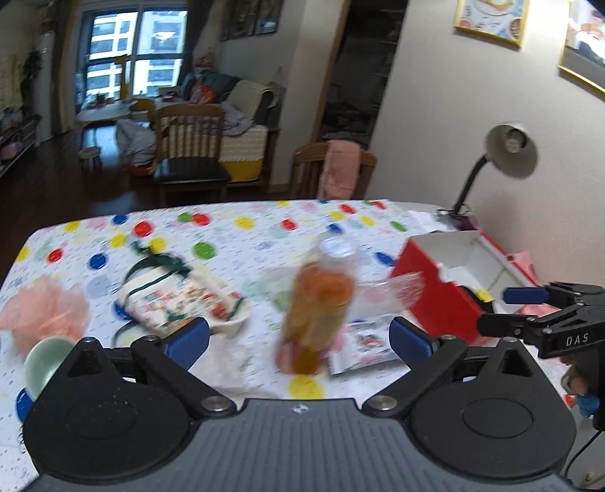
- Does the camera see the orange drink bottle at <318, 307> from a shorter distance than the printed fabric pouch at <170, 295>? Yes or no?
- Yes
- I want to know how far the printed fabric pouch at <170, 295> is from the orange drink bottle at <318, 307>. (Unit: centimetres)
- 23 centimetres
- From where this photo was taken, how far away is the desk lamp at <507, 151>? (Unit: centimetres)
- 50 centimetres
- Which is the more faraway one, point <190, 86> or point <76, 255>?
- Point <190, 86>
